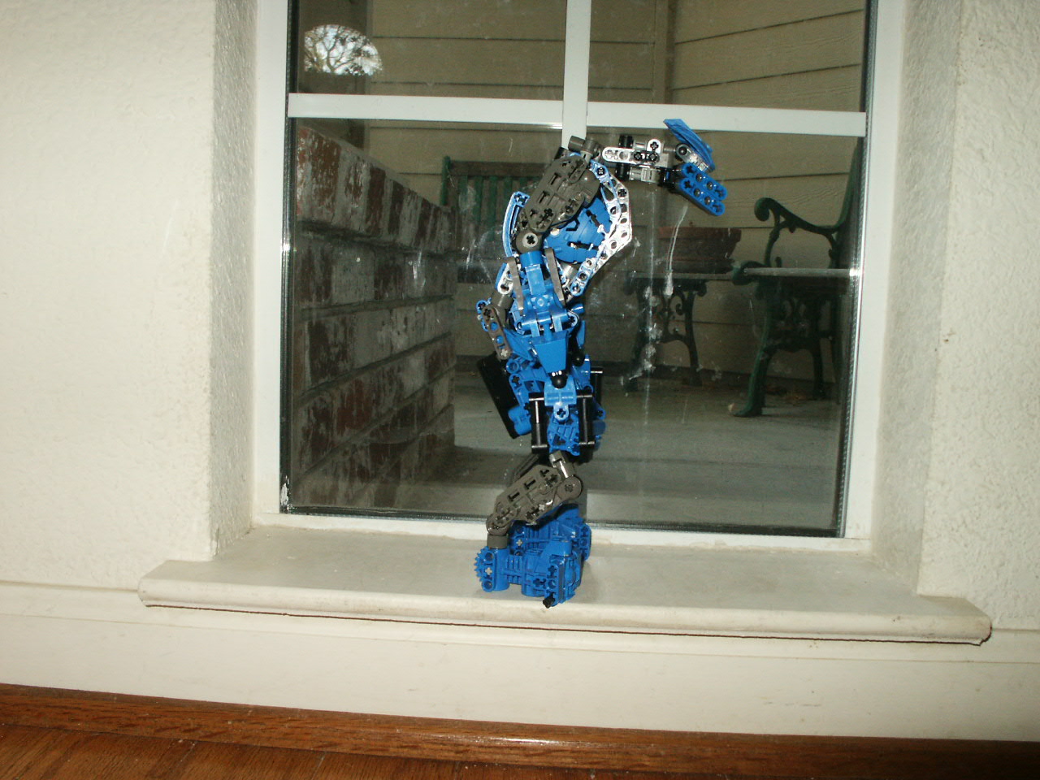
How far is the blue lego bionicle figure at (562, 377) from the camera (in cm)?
62.8
